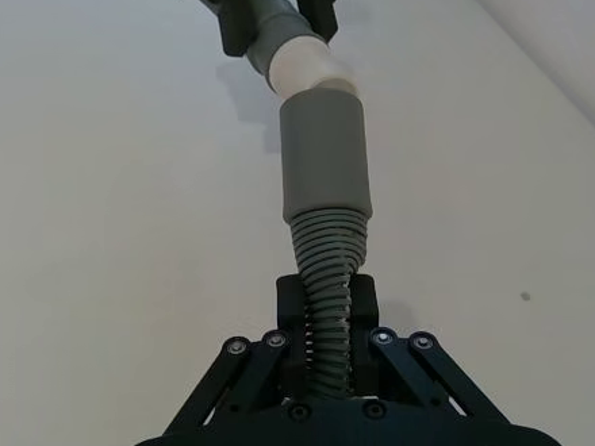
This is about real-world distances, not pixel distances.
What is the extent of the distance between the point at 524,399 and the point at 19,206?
275mm

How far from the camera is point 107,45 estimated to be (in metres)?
0.365

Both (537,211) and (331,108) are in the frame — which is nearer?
(331,108)

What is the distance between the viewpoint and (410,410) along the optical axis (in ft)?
0.385

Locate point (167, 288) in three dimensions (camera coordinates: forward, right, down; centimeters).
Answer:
(25.9, -6.3, 3.2)

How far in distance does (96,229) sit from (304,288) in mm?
152

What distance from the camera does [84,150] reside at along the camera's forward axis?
0.306 metres

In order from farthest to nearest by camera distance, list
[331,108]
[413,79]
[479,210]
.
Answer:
1. [413,79]
2. [479,210]
3. [331,108]

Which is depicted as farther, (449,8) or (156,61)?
(449,8)

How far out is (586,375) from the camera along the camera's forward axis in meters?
0.270

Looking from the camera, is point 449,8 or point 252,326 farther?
point 449,8

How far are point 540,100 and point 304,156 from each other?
0.298 metres

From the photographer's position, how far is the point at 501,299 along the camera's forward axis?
292 mm

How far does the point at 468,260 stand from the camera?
1.001ft

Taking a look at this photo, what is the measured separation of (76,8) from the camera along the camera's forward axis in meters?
0.385

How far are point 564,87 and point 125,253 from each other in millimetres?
387

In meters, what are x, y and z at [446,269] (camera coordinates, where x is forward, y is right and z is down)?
(0.300, 0.085, 0.027)

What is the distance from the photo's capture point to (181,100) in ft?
1.122

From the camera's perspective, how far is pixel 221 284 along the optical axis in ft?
0.865

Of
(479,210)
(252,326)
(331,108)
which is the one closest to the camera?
(331,108)

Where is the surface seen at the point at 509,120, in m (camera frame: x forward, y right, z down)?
(0.384, 0.154, -0.074)

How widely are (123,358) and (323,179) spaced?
0.126 metres

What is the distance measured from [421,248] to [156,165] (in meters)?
0.160
